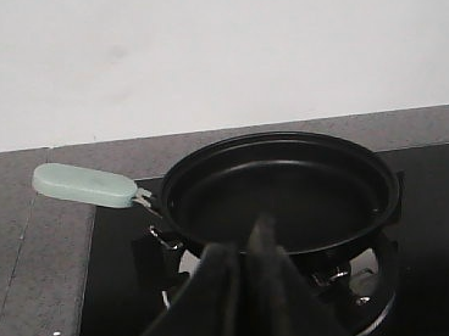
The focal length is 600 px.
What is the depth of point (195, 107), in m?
0.682
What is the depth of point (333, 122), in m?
0.702
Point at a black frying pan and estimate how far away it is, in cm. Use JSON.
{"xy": [330, 194], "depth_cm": 44.9}
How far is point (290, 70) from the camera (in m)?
0.677
